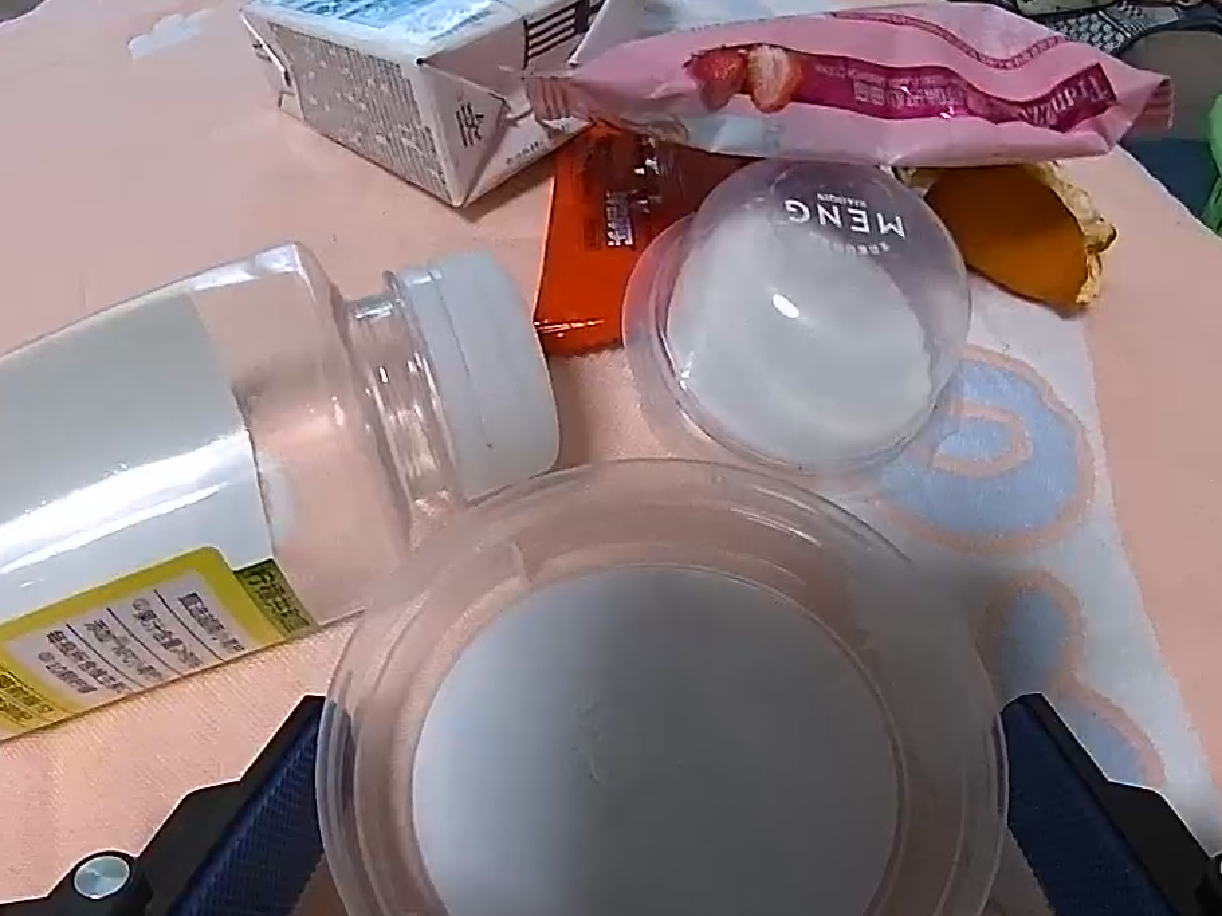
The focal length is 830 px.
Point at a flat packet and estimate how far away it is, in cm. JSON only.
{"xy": [602, 248], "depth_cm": 17.1}
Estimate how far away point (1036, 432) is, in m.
0.164
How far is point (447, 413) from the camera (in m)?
0.119
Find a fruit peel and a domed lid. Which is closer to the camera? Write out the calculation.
Fruit peel: at (1030, 227), depth ≈ 17.4 cm
Domed lid: at (802, 314), depth ≈ 14.8 cm
Depths: 14.8 < 17.4
Closer to the camera: domed lid
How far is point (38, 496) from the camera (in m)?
0.090
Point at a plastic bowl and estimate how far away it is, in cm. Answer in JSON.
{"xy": [660, 778], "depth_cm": 11.7}
